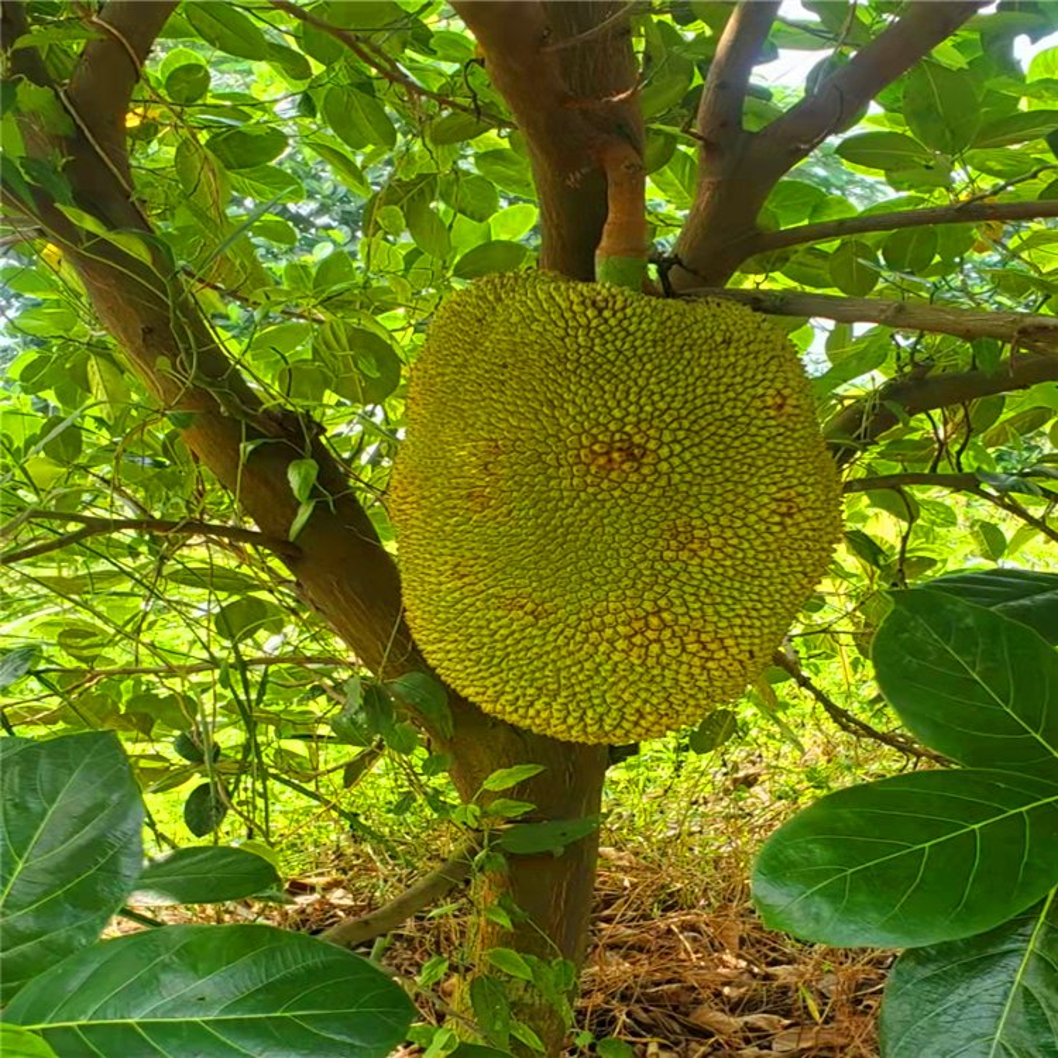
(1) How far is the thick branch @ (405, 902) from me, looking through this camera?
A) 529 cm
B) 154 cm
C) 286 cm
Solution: B
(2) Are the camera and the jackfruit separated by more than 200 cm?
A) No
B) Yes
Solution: A
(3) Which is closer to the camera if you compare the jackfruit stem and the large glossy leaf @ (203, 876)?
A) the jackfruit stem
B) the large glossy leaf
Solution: B
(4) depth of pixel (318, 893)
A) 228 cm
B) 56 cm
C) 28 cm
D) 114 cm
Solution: A
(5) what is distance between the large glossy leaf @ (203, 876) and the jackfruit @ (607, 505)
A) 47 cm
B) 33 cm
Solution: A
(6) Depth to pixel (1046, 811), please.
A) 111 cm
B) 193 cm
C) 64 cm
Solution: A
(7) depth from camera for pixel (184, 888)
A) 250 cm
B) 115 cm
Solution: B
